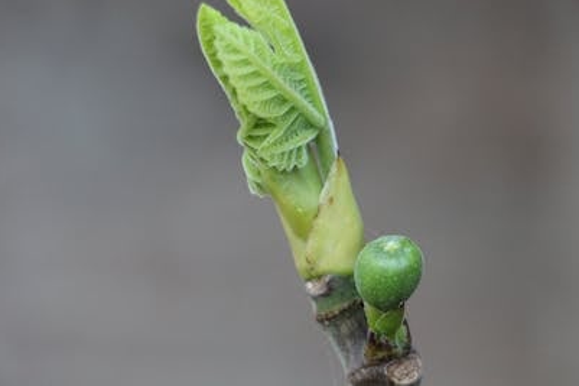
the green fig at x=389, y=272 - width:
1.3 cm
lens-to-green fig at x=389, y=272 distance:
21.8 cm
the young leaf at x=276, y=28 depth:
23.5 cm
